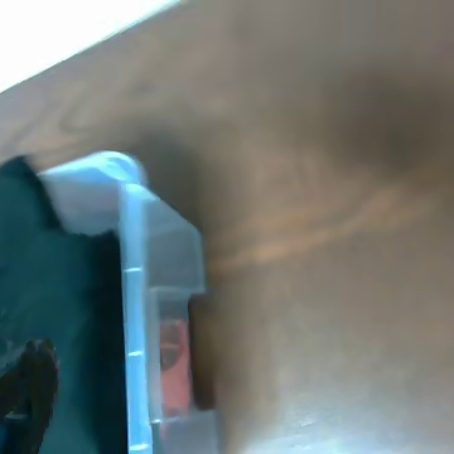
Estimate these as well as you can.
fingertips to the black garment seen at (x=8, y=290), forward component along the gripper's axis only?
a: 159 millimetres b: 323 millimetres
a: 159 millimetres
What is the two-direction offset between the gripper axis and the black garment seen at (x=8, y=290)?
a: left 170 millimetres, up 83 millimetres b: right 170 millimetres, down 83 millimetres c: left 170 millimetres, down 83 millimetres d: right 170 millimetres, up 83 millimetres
c: left 170 millimetres, down 83 millimetres
